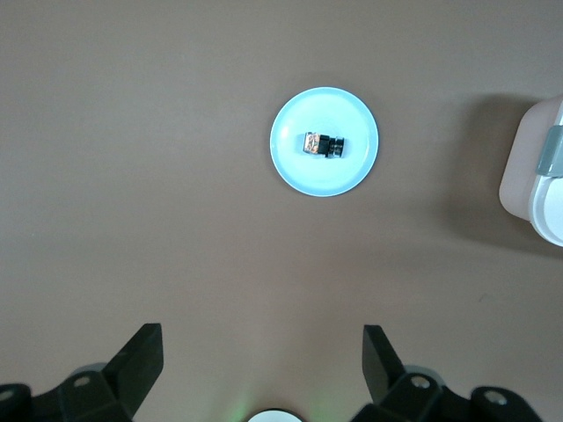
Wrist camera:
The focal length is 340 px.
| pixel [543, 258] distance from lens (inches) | 24 |
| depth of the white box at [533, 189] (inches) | 18 |
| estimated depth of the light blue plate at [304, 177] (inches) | 24 |
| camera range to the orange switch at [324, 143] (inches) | 23 |
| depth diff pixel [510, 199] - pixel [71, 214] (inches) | -5 |
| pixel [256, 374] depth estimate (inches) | 27 |
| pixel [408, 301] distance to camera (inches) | 25 |
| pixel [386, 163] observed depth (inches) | 24 |
